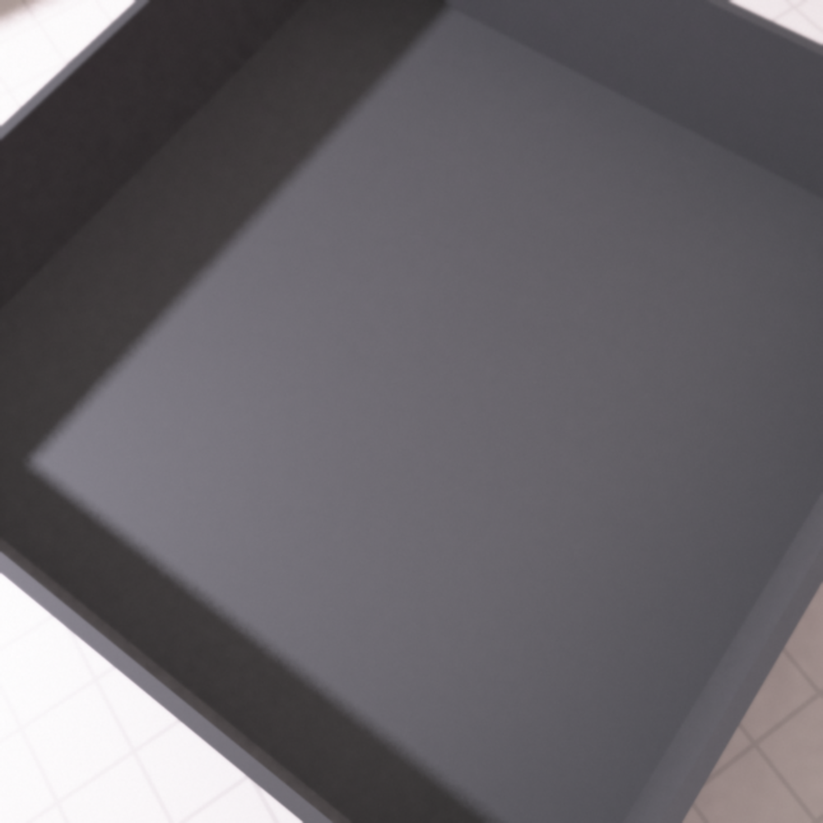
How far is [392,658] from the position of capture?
23.3cm

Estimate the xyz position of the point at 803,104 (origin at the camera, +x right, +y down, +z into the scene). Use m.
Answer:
(0.101, -0.079, 0.256)

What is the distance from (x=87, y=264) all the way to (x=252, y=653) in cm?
12.1

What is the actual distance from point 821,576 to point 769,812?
0.208 feet

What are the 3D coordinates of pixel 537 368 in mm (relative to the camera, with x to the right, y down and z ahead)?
(33, -11, 261)

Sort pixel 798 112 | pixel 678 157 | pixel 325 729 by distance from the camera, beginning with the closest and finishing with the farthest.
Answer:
pixel 325 729
pixel 798 112
pixel 678 157

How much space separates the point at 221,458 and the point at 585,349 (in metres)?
0.10

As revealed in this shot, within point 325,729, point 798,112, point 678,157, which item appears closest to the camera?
point 325,729

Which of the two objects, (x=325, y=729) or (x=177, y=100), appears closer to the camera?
(x=325, y=729)

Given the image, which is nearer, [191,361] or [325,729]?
[325,729]

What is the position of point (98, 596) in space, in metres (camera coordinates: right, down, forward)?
(-0.076, 0.045, 0.242)

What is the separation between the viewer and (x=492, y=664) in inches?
9.10

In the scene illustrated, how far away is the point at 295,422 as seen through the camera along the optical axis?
0.26 m

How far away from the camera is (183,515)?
24.9 cm

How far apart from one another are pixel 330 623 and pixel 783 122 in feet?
0.58

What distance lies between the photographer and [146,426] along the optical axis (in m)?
0.26

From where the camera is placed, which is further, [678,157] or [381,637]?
[678,157]

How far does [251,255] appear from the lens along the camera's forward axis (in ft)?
0.92

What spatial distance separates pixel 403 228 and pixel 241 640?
0.12 meters

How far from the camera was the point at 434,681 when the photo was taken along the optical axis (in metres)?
0.23

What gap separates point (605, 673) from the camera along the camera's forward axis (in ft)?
0.75

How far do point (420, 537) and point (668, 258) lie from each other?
4.11 inches

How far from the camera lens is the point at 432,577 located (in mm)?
240
